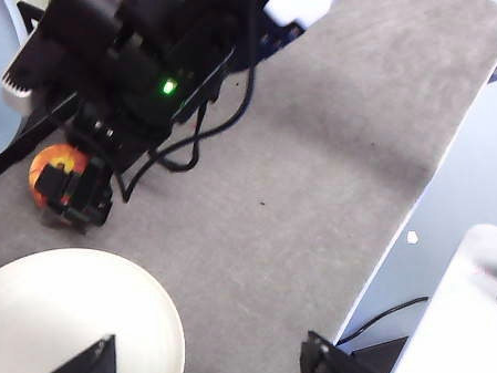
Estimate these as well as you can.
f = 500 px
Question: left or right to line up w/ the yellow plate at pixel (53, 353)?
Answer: left

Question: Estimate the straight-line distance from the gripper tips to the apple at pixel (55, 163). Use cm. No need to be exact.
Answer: 37 centimetres

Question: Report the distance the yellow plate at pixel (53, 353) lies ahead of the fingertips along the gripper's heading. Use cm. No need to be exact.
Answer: 25 centimetres

